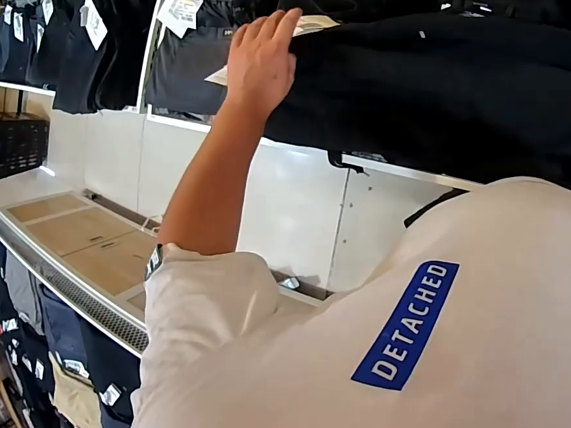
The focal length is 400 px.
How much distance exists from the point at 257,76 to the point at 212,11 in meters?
0.322

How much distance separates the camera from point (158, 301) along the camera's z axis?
37.9cm

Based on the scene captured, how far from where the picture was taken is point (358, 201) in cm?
151.9

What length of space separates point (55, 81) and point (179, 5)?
0.503m

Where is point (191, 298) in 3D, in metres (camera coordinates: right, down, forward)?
(-0.090, 0.076, 0.357)

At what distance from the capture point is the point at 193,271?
387 millimetres

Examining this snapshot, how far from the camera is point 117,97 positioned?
2.897ft

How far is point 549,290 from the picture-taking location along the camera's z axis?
25.7cm

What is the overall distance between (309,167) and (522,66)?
3.919 feet

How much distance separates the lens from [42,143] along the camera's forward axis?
2388 millimetres

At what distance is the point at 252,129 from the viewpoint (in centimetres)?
51.1

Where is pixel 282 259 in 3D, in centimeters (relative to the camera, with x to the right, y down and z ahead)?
(-1.5, 19.9, 177.6)

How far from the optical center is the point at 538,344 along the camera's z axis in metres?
0.221

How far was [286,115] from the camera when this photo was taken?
63.8 cm

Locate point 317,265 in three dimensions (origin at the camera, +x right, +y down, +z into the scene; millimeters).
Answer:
(128, 209, 1639)
